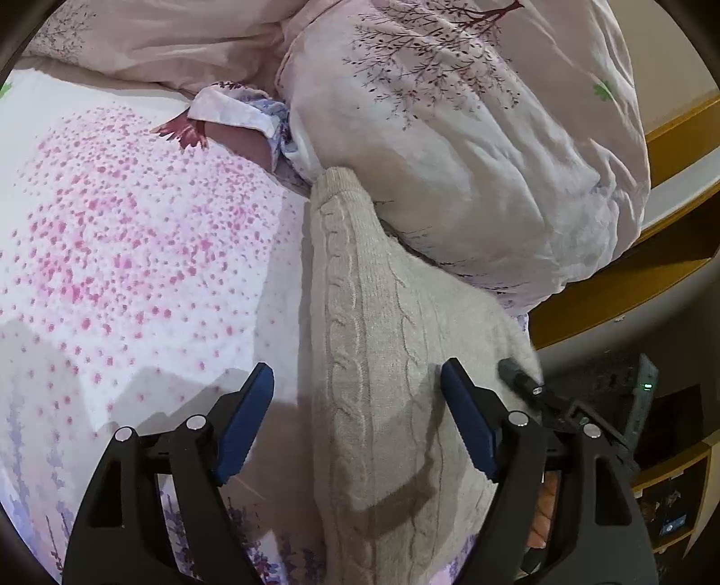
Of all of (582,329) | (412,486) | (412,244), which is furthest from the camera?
(582,329)

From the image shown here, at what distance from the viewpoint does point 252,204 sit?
0.161m

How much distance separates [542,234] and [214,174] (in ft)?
0.918

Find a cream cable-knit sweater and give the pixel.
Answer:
(383,360)

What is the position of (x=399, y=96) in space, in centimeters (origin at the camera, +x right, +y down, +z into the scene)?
(2.7, -12.5, 14.3)

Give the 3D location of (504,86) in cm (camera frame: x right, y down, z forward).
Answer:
(9.8, -13.8, 12.7)

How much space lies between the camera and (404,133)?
0.515 feet

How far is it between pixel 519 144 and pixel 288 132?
169mm

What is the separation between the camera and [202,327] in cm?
11.3

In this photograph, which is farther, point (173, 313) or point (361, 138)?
point (361, 138)

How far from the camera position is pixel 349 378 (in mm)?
111

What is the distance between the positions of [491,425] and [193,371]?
11.8cm

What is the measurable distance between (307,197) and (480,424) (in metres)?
0.189

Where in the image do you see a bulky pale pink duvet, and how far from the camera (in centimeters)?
(473, 149), 16.1 centimeters

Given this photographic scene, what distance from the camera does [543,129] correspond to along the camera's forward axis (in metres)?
0.146

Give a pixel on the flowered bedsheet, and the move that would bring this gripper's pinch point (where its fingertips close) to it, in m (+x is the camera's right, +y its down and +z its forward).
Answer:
[135,252], offset (-0.103, -0.053, -0.034)

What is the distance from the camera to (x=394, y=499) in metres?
0.090

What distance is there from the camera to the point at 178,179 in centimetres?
12.5

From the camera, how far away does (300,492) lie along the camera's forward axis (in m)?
0.110
